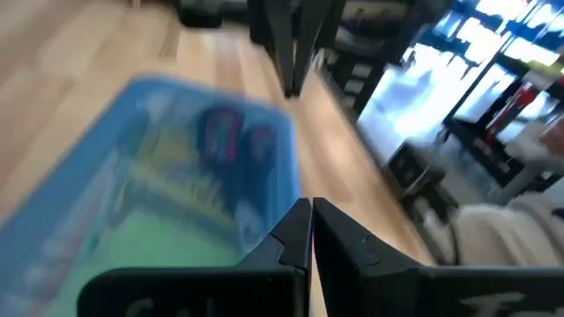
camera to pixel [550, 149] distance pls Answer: About 74.0 cm.
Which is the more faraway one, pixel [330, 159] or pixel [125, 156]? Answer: Pixel [330, 159], it's more distant.
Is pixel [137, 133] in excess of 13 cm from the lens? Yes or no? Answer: Yes.
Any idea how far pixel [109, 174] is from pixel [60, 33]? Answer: Around 25.5 cm, point to point.
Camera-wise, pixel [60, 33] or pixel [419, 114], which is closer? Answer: That's pixel [60, 33].
